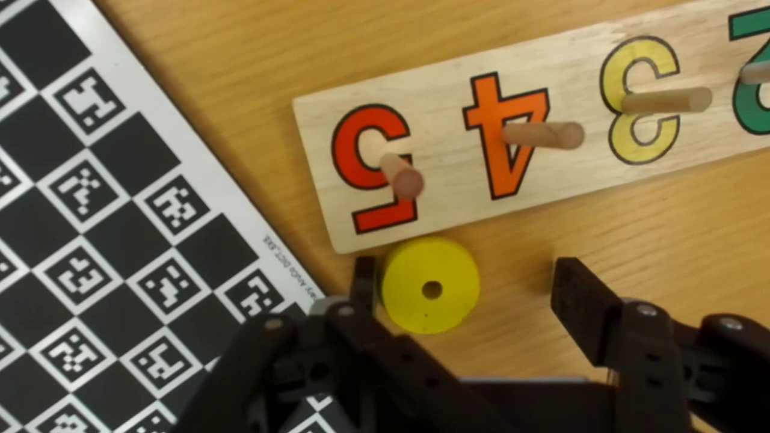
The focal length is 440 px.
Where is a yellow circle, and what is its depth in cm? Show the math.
Location: (424, 310)
Edge pixels: (430, 237), (430, 334)
Apparent size = 334 - 237 = 97 px
Actual size ≈ 3.6 cm
Depth = focal length · actual size / apparent size = 440 · 3.6 / 97 = 16.3 cm
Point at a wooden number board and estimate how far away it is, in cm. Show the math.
Location: (445, 181)
Edge pixels: (312, 178), (738, 71)
Apparent size = √((738 - 312)² + (178 - 71)²) = 439 px
Actual size ≈ 14.5 cm
Depth = focal length · actual size / apparent size = 440 · 14.5 / 439 = 14.5 cm
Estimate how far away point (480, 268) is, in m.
0.168
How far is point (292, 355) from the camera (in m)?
0.109
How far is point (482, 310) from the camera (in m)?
0.172
